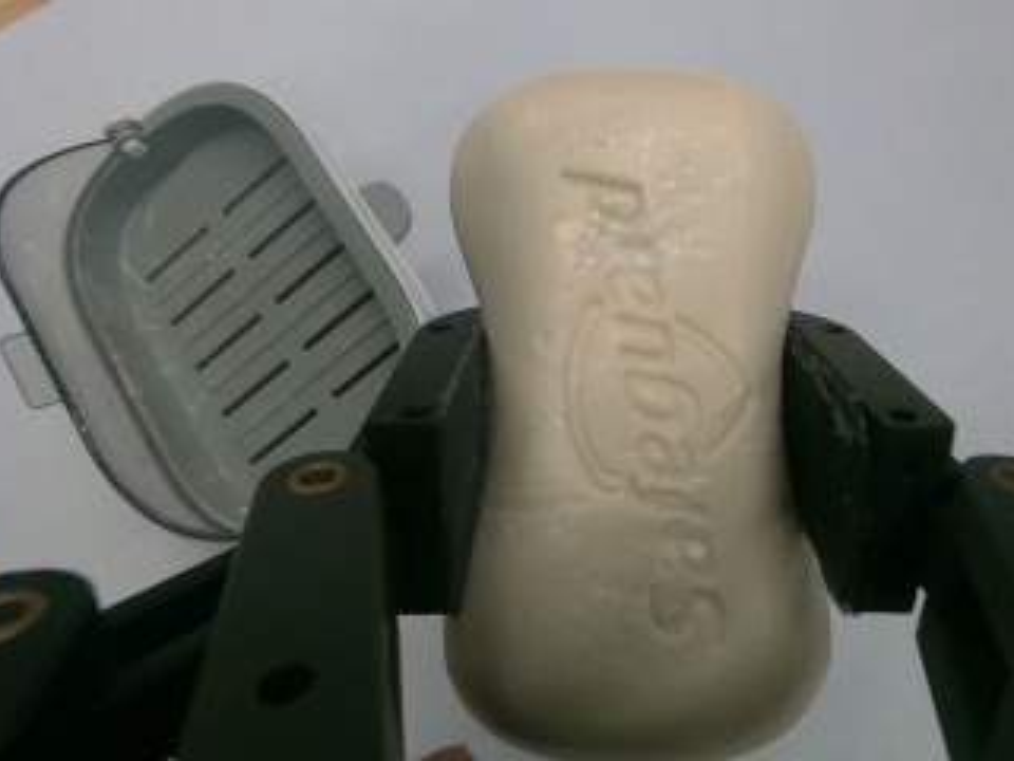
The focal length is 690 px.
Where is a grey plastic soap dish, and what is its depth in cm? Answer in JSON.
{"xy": [213, 293], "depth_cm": 19.7}
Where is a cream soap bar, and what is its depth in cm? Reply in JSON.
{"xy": [638, 629], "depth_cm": 7.6}
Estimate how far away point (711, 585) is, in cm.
7.7
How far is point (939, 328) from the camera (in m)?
0.23
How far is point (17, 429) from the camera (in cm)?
21.8
